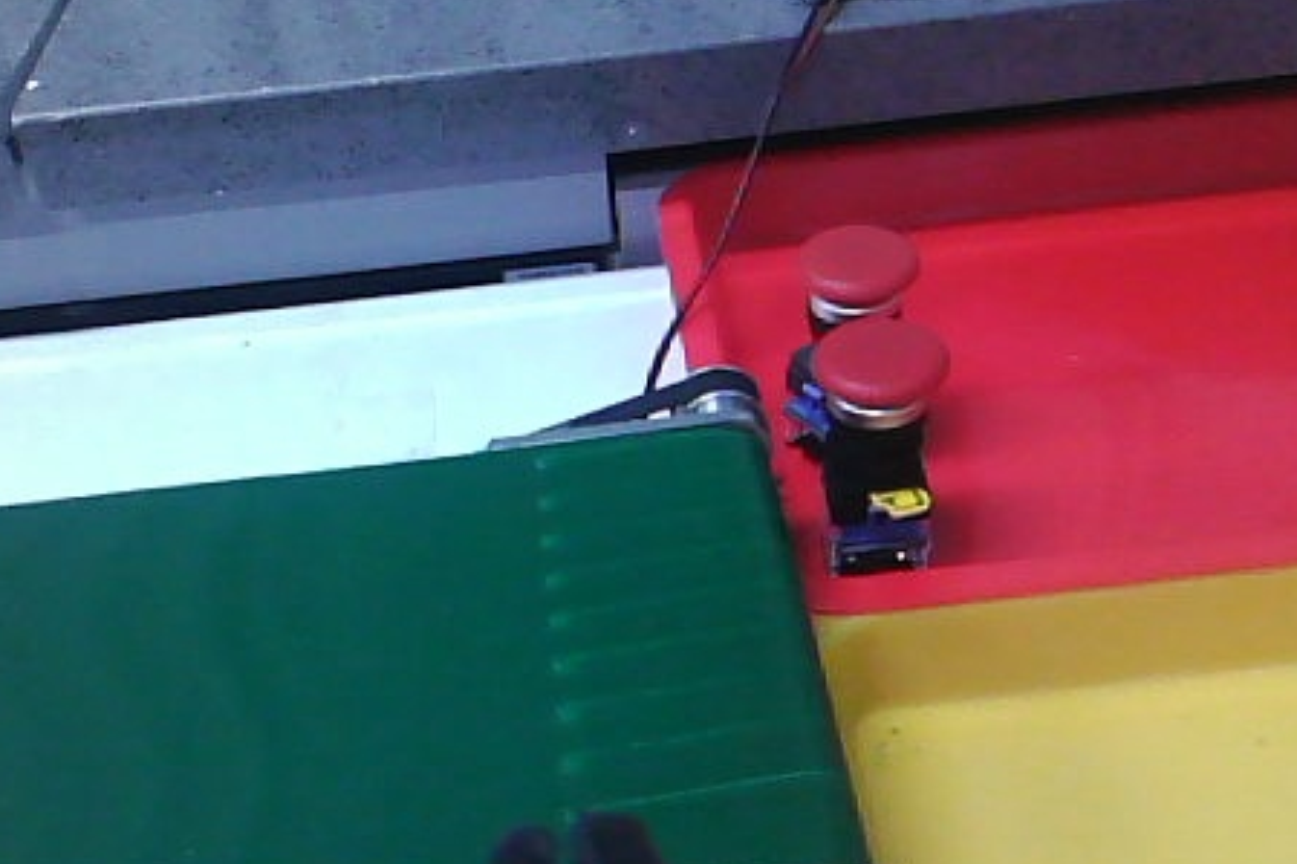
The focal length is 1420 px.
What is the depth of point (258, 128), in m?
0.53
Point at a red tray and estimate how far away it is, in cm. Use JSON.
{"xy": [1214, 307], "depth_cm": 52.7}
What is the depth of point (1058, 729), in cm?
39.5
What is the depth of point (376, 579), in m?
0.37
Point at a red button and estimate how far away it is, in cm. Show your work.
Pixel: (873, 362)
Edges: (813, 364), (948, 364)
Size in pixels = 948 - 813 = 135 px
Actual size: about 3.7 cm
Depth = focal length * actual size / size in pixels = 1420 * 3.7 / 135 = 38.9 cm
